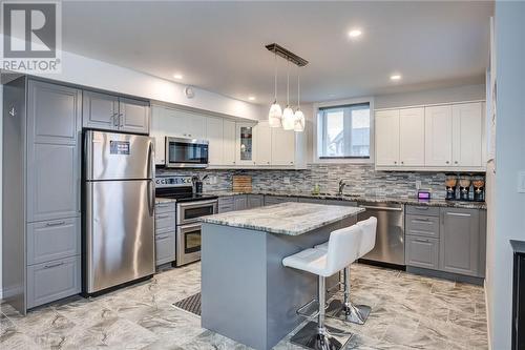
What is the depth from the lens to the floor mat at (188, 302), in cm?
317.2
